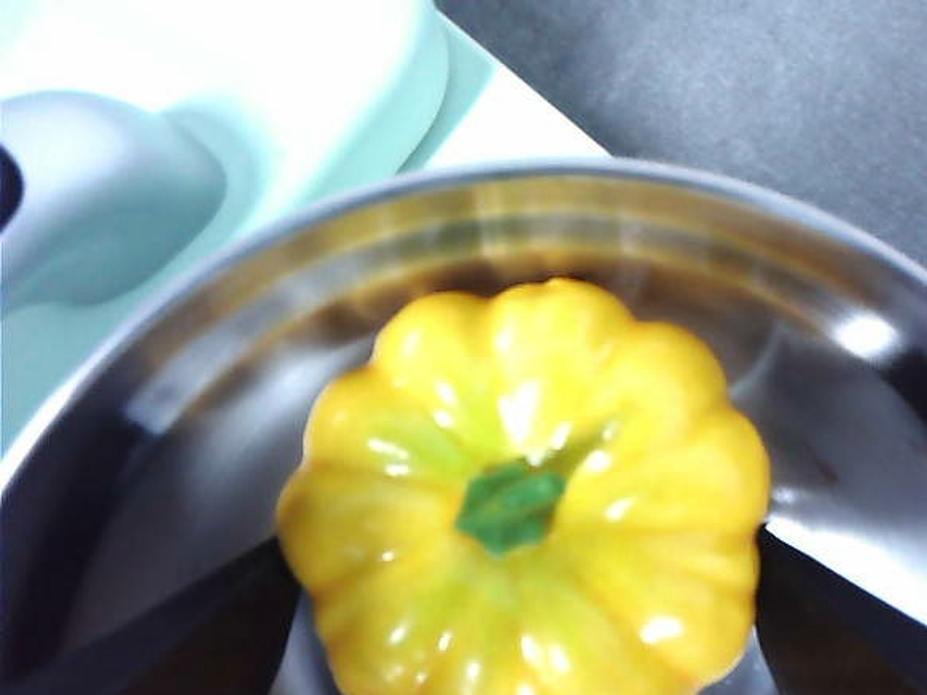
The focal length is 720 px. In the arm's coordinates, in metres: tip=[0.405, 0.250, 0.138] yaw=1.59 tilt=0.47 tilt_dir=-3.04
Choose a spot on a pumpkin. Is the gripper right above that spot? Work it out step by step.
Pumpkin: at (526, 517)
Going straight down, the gripper lands at: (528, 552)
Offset right in the image ≈ 0.000 m
Offset up in the image ≈ 0.008 m
Image right, in the arm's axes = (cos(yaw), sin(yaw)) = (cos(1.59), sin(1.59)) = (-0.019, 1.000)
Image up, in the arm's axes = (-sin(yaw), cos(yaw)) = (-1.000, -0.019)
Move = offset right × image right + offset up × image up = 0.000 × (-0.019, 1.000) + 0.008 × (-1.000, -0.019) = (-0.008, 0.000) m
Goal = tip + move = (0.405, 0.250) + (-0.008, 0.000) = (0.397, 0.250) m
Distance to move = √((-0.008)² + 0.000²) = 0.008 m
Lined up (within 0.02 m)? 0.008 < 0.02, so yes
